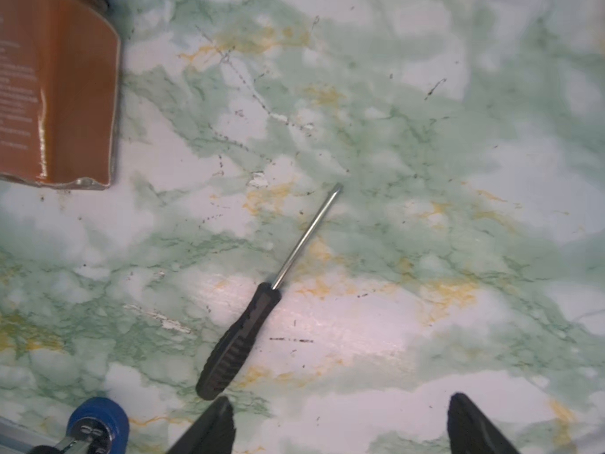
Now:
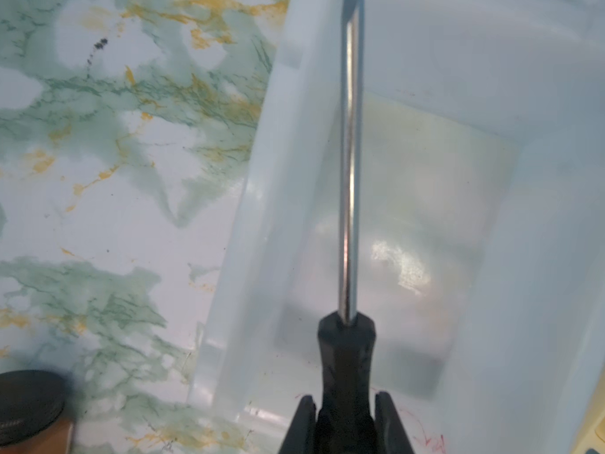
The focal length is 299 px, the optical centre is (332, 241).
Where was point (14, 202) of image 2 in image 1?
out of view
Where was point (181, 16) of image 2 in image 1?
out of view
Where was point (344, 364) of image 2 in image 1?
moved
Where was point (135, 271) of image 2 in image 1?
out of view
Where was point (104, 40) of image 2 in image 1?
out of view
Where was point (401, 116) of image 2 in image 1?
out of view
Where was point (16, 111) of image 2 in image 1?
out of view
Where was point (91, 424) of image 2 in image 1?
[136, 59]
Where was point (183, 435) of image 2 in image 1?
[237, 56]
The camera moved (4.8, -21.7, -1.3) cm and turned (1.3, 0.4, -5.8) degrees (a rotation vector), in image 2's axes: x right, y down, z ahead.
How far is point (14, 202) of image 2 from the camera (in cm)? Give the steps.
Same point in image 1: out of view, so can't triangulate
Estimated depth ≈ 18.0 cm
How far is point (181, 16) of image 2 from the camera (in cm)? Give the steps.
Same point in image 1: out of view, so can't triangulate
Estimated depth ≈ 16.5 cm
